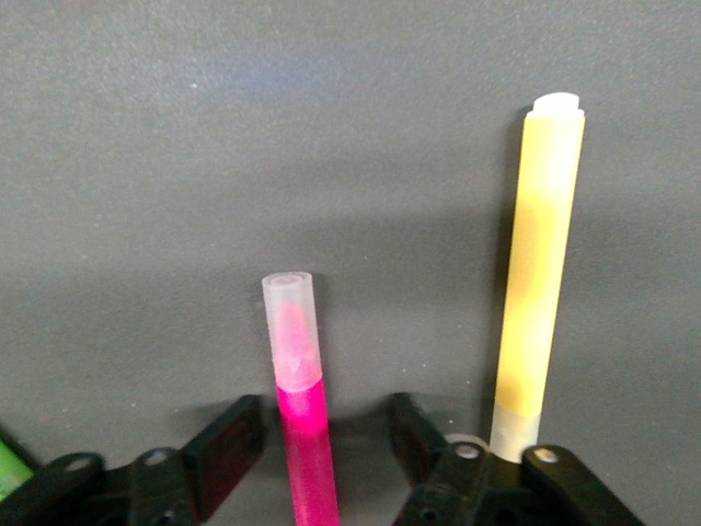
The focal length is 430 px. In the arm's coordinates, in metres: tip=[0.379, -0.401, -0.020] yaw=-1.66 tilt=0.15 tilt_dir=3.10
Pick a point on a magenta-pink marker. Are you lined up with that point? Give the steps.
Magenta-pink marker: at (298, 407)
Spot straight below the gripper: (327, 428)
Gap right in the image ~ -0.007 m
Gap up in the image ~ 0.023 m
Image right, in the arm's axes = (cos(yaw), sin(yaw)) = (cos(-1.66), sin(-1.66)) = (-0.089, -0.996)
Image up, in the arm's axes = (-sin(yaw), cos(yaw)) = (0.996, -0.089)
Move = gap right * image right + gap up * image up = -0.007 * (-0.089, -0.996) + 0.023 * (0.996, -0.089) = (0.024, 0.005) m
Goal = tip + move = (0.379, -0.401) + (0.024, 0.005) = (0.403, -0.396) m
Distance to move = sqrt(0.024**2 + 0.005**2) = 0.025 m
Lined up (within 0.02 m)? 0.025 >= 0.02, so no
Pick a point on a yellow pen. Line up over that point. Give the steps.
Yellow pen: at (539, 275)
Spot straight below the gripper: (327, 428)
Gap right in the image ~ 0.066 m
Gap up in the image ~ 0.065 m
Image right, in the arm's axes = (cos(yaw), sin(yaw)) = (cos(-1.66), sin(-1.66)) = (-0.089, -0.996)
Image up, in the arm's axes = (-sin(yaw), cos(yaw)) = (0.996, -0.089)
Move = gap right * image right + gap up * image up = 0.066 * (-0.089, -0.996) + 0.065 * (0.996, -0.089) = (0.059, -0.072) m
Goal = tip + move = (0.379, -0.401) + (0.059, -0.072) = (0.438, -0.473) m
Distance to move = sqrt(0.059**2 + (-0.072)**2) = 0.093 m
Lined up before the move (within 0.02 m)? 0.093 >= 0.02, so no
